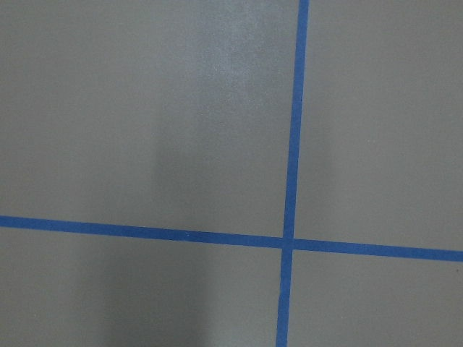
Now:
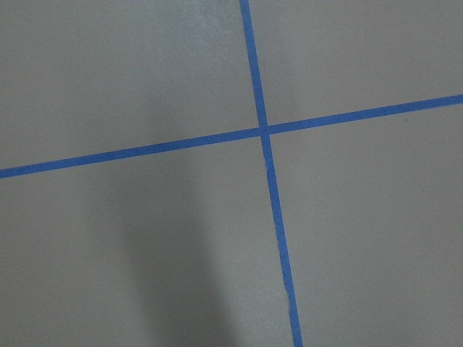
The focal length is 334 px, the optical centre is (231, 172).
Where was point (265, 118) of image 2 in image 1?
[292, 228]
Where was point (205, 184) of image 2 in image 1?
[200, 292]
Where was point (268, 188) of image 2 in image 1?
[277, 316]
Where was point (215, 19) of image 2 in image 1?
[259, 100]
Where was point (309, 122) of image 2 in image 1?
[343, 246]
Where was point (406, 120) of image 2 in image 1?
[456, 271]
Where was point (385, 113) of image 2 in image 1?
[434, 256]
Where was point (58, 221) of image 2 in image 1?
[7, 295]
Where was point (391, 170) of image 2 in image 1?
[429, 328]
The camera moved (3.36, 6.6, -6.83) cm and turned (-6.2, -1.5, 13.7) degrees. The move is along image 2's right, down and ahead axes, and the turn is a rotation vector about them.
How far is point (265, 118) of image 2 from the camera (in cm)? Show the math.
Match in image 1: (292, 228)
Lens distortion: small
Corrected for the turn = (292, 228) rotated by (6.2, 1.5, -13.7) degrees = (308, 175)
Disparity in y = 175 - 118 = 57 px
Pixels from centre = 175 - 172 = 3 px
Depth = (focal length · move down - pixels from centre · move ahead) / disparity = (334 · 6.6 - 3 · (-6.83)) / 57 = (2204.4 - (-20.49)) / 57 = 2224.89 / 57 = 39.0 cm
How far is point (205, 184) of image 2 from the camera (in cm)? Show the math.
Match in image 1: (200, 292)
Lens distortion: small
Corrected for the turn = (200, 292) rotated by (6.2, 1.5, -13.7) degrees = (234, 256)
Disparity in y = 256 - 184 = 72 px
Pixels from centre = 256 - 172 = 84 px
Depth = (focal length · move down - pixels from centre · move ahead) / disparity = (334 · 6.6 - 84 · (-6.83)) / 72 = (2204.4 - (-573.72)) / 72 = 2778.12 / 72 = 38.6 cm
